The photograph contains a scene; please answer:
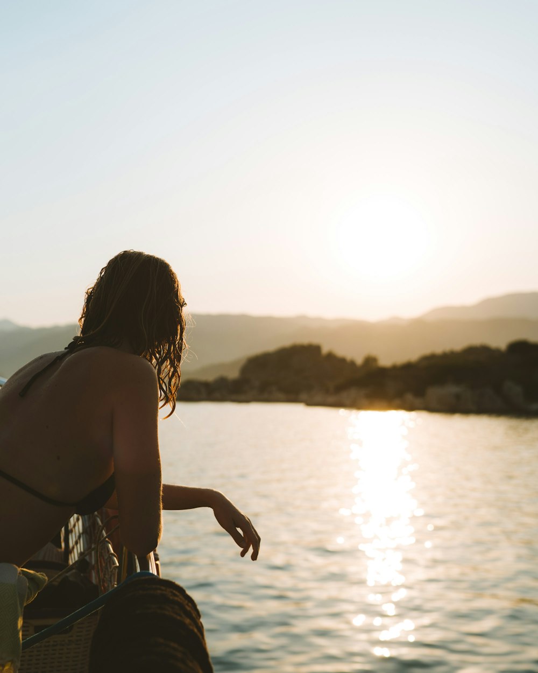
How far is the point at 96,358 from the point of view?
2.42 meters

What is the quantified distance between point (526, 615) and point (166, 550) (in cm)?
865

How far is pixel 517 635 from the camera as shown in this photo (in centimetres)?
1229

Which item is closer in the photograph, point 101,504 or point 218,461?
point 101,504

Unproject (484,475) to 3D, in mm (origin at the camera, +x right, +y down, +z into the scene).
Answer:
(11773, 7569, 40906)

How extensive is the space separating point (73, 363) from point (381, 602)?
521 inches

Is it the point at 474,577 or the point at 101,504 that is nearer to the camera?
the point at 101,504

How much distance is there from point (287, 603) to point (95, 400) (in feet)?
39.4

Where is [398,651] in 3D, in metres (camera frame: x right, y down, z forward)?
(1.97, 4.77, 11.33)

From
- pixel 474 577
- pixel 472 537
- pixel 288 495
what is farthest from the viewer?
pixel 288 495

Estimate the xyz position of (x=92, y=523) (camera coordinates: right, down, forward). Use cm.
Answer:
(-126, 133, 535)

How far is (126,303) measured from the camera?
2566mm

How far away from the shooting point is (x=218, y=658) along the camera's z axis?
1052 cm

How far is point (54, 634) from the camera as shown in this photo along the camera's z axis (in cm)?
288

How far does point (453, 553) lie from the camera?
64.3ft

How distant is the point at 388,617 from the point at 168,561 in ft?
18.5

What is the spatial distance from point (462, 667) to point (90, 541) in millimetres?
7464

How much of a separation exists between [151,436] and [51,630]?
2.45 ft

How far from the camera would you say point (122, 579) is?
3.15 m

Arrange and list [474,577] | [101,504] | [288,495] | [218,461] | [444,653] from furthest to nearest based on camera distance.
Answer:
[218,461], [288,495], [474,577], [444,653], [101,504]

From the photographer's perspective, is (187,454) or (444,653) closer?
(444,653)

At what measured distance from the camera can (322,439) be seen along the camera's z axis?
69.0 m

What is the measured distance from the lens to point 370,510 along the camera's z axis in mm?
28484
